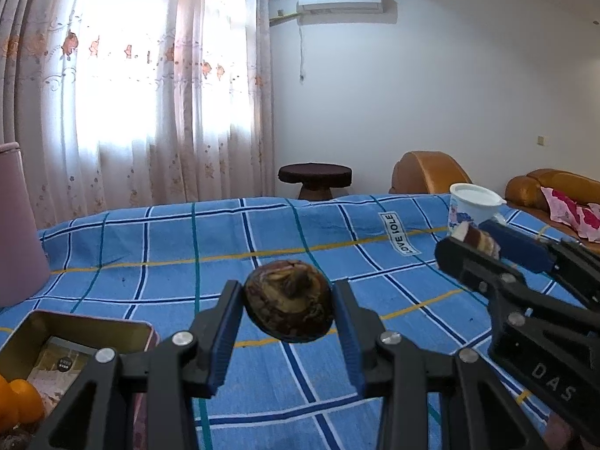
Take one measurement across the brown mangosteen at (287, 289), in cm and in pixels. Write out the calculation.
Actual size ≈ 3.7 cm
Edges: (285, 260), (292, 343)
Apparent size = √((292 - 285)² + (343 - 260)²) = 83 px
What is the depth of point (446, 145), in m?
2.128
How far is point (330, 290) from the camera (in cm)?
11.6
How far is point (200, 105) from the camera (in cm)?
146.4
